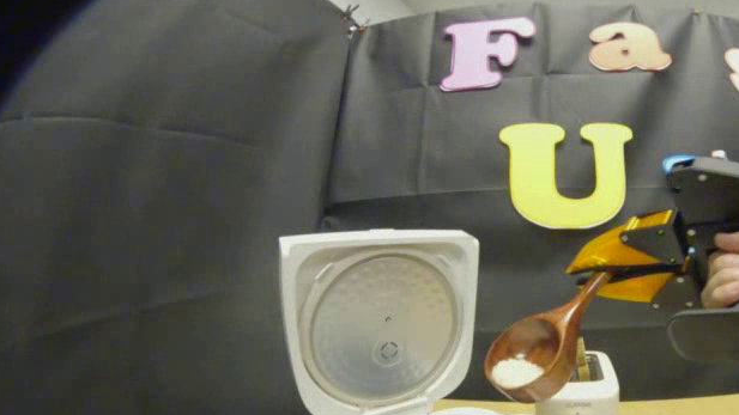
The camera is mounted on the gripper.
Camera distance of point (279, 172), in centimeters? ~104.5 centimeters
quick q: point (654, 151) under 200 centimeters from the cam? Yes
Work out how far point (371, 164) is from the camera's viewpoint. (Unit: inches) ~44.4 inches
